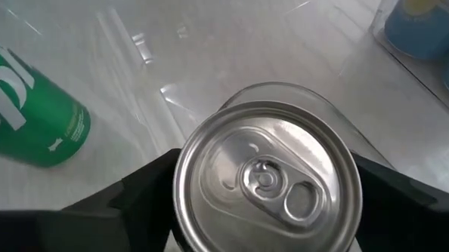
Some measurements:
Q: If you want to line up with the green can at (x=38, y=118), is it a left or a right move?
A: For the green can at (x=38, y=118), it's left.
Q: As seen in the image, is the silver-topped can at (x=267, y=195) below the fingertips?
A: Yes.
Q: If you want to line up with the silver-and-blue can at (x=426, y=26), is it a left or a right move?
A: For the silver-and-blue can at (x=426, y=26), it's right.
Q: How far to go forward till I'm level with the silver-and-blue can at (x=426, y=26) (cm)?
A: Roughly 11.4 centimetres ahead of the tips.
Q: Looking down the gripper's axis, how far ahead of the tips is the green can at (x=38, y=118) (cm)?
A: 6.4 centimetres along the approach axis.
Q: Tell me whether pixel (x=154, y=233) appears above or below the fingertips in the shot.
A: In the shot, pixel (x=154, y=233) is below the fingertips.
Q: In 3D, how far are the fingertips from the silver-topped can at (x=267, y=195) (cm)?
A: The silver-topped can at (x=267, y=195) is 3.2 centimetres away.
